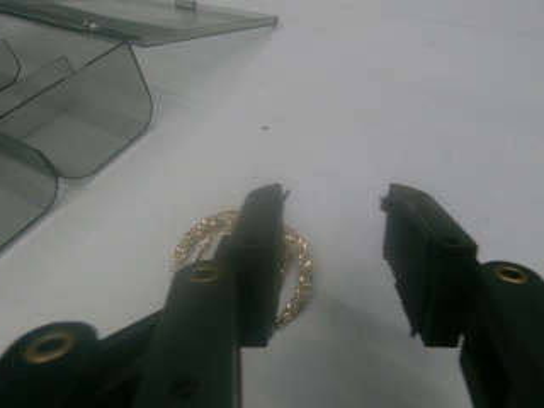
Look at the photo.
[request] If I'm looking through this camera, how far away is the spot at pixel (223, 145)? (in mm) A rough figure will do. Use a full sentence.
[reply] Measured from the camera, the spot at pixel (223, 145) is 187mm away.
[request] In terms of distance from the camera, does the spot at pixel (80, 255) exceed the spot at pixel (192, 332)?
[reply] Yes.
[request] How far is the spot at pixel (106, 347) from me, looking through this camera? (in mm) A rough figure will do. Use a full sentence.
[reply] From the viewpoint of this photo, the spot at pixel (106, 347) is 61mm away.
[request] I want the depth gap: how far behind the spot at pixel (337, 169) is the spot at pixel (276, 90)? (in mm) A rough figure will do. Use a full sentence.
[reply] In this image, the spot at pixel (276, 90) is behind the spot at pixel (337, 169) by roughly 47mm.
